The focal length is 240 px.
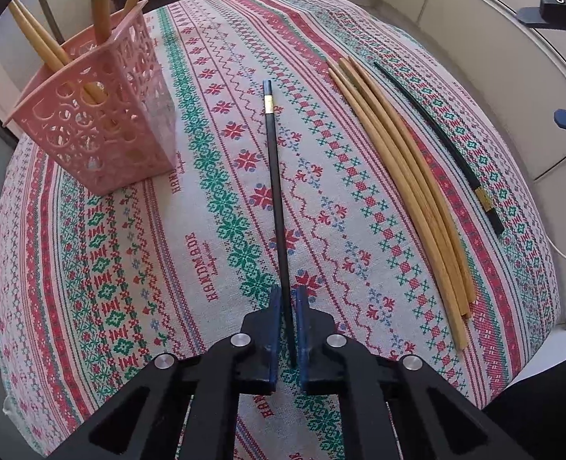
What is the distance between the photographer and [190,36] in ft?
0.676

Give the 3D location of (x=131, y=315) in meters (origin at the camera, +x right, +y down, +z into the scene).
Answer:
(-0.090, 0.050, 0.118)

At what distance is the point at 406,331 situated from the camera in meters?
0.117

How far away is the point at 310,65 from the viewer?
186mm

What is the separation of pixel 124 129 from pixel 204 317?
0.109 meters

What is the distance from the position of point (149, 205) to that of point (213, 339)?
9.2cm

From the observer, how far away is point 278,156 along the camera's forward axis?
15.2cm

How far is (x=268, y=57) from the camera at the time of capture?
191mm

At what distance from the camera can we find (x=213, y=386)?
56mm

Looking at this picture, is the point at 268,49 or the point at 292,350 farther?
the point at 268,49

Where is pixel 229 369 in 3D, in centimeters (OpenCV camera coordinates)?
(-1.6, 4.2, 6.4)

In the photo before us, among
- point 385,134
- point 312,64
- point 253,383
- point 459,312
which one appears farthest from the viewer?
point 312,64

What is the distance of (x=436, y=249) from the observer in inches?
5.08

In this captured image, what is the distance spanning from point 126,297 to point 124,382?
0.055 meters

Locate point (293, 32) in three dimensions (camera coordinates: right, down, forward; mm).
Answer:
(10, -224, 208)

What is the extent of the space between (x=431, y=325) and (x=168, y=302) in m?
0.154

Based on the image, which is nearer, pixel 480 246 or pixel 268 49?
pixel 480 246

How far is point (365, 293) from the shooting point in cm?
12.5

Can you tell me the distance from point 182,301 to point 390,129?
0.591 ft

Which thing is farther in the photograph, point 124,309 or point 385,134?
point 385,134

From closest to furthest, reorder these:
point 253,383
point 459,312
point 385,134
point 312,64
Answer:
point 253,383 < point 459,312 < point 385,134 < point 312,64

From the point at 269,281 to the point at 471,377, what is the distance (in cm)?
15.4

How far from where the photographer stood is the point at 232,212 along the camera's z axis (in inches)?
5.49
